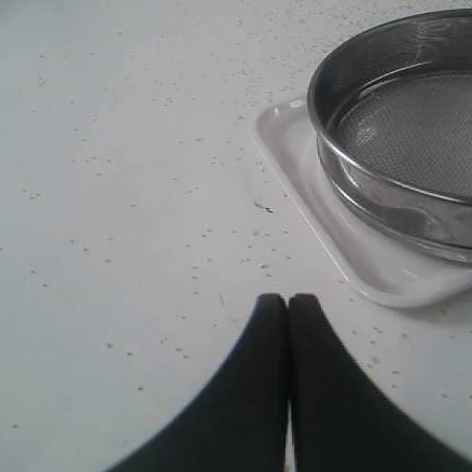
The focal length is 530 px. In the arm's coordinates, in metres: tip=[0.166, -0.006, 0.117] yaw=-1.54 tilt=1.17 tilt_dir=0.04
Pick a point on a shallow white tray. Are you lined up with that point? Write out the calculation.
Shallow white tray: pixel (366, 262)
Going straight down, the gripper lands: below the picture
Gap right in the picture ≈ 0.043 m
Gap up in the picture ≈ 0.121 m
Picture right, in the arm's axes = (cos(yaw), sin(yaw)) = (cos(-1.54), sin(-1.54)) = (0.031, -1.000)
Picture up, in the arm's axes = (-sin(yaw), cos(yaw)) = (1.000, 0.031)
Move = gap right × picture right + gap up × picture up = 0.043 × (0.031, -1.000) + 0.121 × (1.000, 0.031) = (0.122, -0.039) m
Target = tip + move = (0.166, -0.006) + (0.122, -0.039) = (0.288, -0.045) m
Distance to move = √(0.122² + (-0.039)²) = 0.128 m
Lined up (within 0.02 m)? 0.128 ≥ 0.02, so no
